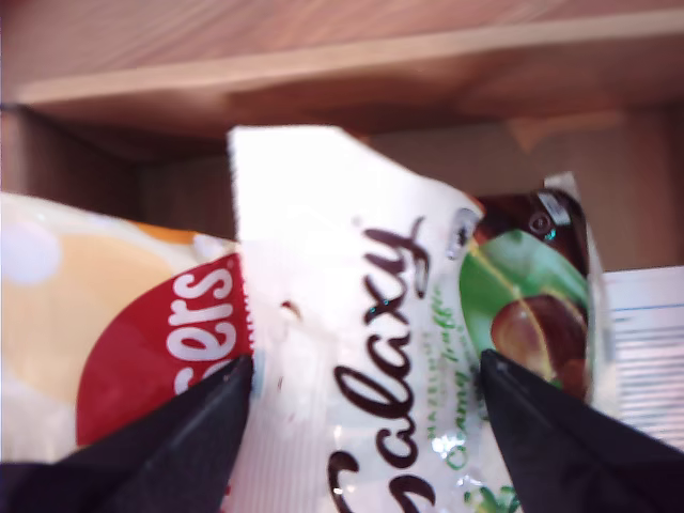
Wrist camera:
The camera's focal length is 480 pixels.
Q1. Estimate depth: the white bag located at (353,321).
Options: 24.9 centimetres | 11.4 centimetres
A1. 11.4 centimetres

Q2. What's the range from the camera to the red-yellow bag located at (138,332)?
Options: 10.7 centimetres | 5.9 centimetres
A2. 10.7 centimetres

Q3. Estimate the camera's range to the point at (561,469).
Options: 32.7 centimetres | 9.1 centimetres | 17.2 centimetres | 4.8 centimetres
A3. 9.1 centimetres

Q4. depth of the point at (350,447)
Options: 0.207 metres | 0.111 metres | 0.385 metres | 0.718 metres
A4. 0.111 metres

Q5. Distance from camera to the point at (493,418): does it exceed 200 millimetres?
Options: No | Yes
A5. No

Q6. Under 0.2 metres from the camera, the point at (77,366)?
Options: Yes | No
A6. Yes

